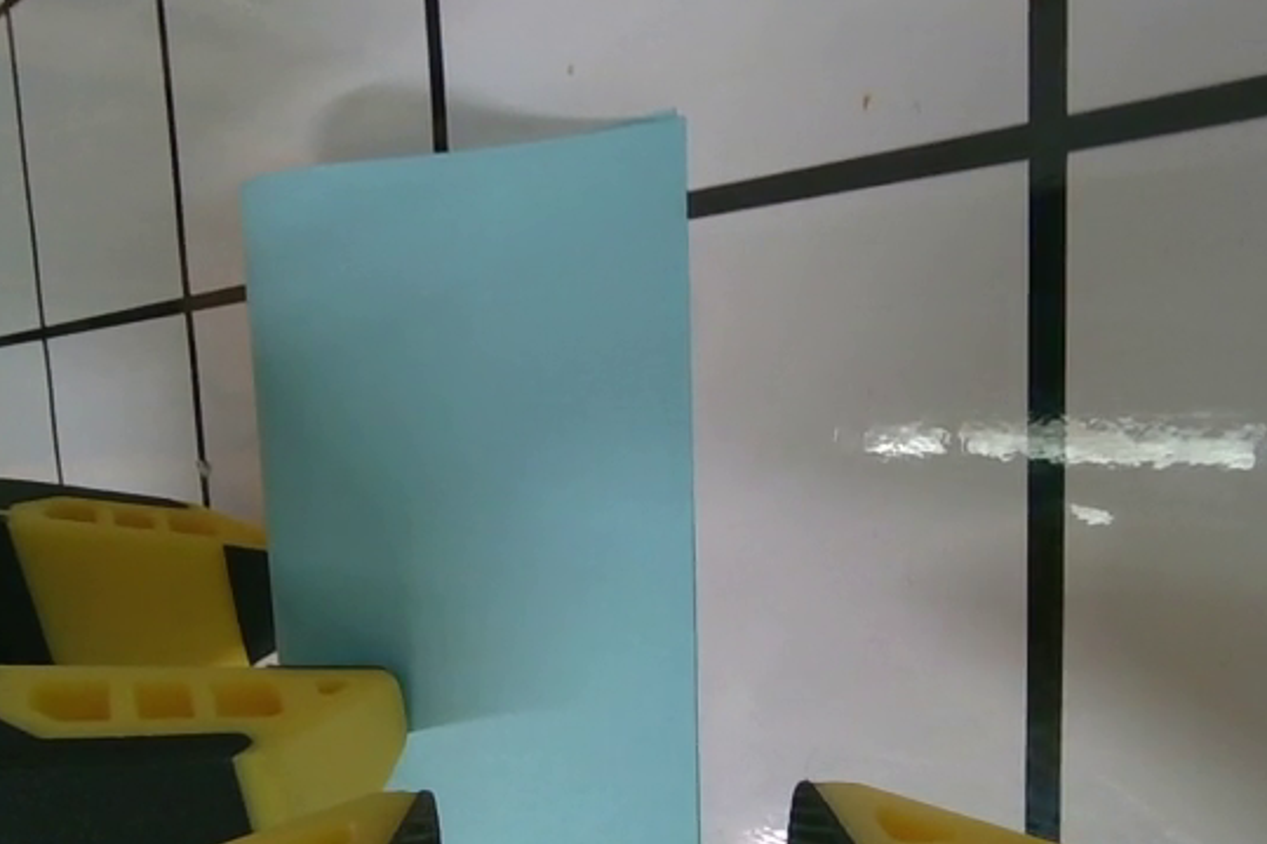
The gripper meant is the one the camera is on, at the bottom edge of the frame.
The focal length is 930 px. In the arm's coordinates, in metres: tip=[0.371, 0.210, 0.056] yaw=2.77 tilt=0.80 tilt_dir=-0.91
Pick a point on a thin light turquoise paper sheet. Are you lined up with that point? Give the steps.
Thin light turquoise paper sheet: at (471, 316)
Going straight down, the gripper lands at: (828, 719)
Offset right in the picture ≈ -0.062 m
Offset up in the picture ≈ 0.059 m
Picture right, in the arm's axes = (cos(yaw), sin(yaw)) = (cos(2.77), sin(2.77)) = (-0.932, 0.363)
Picture up, in the arm's axes = (-sin(yaw), cos(yaw)) = (-0.363, -0.932)
Move = offset right * picture right + offset up * picture up = -0.062 * (-0.932, 0.363) + 0.059 * (-0.363, -0.932) = (0.036, -0.077) m
Goal = tip + move = (0.371, 0.210) + (0.036, -0.077) = (0.407, 0.133) m
Distance to move = sqrt(0.036^2 + (-0.077)^2) = 0.085 m
Lined up (within 0.02 m)? 0.085 >= 0.02, so no
